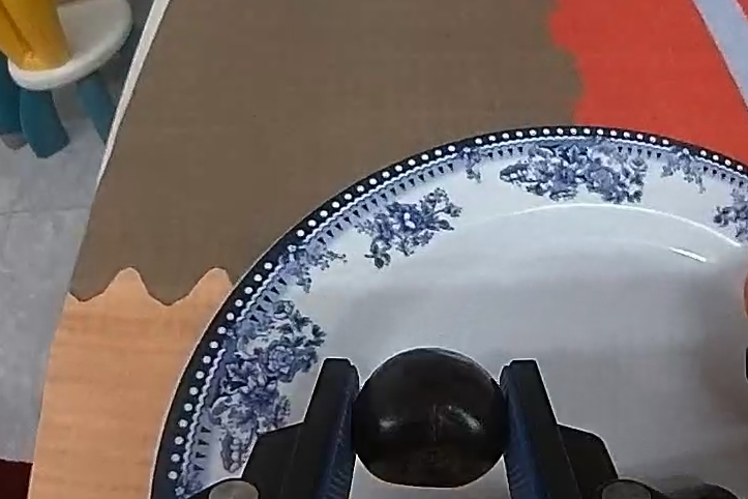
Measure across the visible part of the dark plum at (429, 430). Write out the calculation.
Actual size ≈ 2.5 cm
Endpoints: (429, 348), (429, 487)
Size in the image = 487 − 348 = 139 px
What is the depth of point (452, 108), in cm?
21.8
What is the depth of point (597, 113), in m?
0.22
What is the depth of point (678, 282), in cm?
17.3
